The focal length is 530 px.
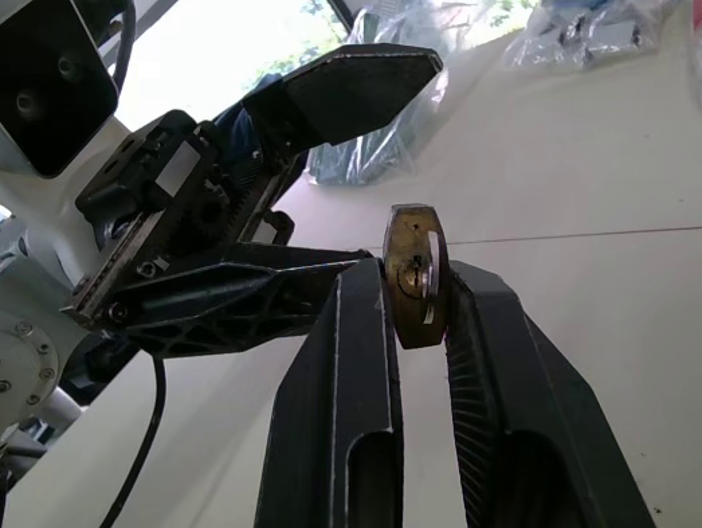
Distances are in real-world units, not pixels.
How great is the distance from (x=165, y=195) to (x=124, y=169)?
13mm

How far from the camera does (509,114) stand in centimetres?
45.0

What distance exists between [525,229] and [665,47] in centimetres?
19.0

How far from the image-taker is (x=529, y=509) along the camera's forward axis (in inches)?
2.47

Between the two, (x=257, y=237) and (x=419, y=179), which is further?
(x=419, y=179)

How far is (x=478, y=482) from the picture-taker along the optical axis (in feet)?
0.221

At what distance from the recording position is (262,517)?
0.057m

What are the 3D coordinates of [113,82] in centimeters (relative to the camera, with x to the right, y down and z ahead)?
(-6.6, -5.0, 14.6)

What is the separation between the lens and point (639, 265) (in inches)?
9.61

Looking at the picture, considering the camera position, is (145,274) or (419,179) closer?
(145,274)

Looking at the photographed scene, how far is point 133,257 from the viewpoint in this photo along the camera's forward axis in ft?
0.453

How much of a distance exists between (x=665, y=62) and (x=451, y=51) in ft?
0.812

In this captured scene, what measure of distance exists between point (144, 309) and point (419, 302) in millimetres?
75

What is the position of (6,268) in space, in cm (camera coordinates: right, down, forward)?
(-12.2, 0.1, 19.0)

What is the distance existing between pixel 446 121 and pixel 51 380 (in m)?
0.423

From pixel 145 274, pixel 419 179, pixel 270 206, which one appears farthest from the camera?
pixel 419 179

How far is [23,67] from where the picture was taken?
13.1cm

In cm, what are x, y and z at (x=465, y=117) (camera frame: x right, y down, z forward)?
(11.0, -14.1, 50.0)

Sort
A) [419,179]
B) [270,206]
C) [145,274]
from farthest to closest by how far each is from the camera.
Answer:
[419,179] > [270,206] > [145,274]

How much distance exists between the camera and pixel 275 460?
0.061 meters

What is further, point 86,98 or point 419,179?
point 419,179

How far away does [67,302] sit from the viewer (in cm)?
13.6
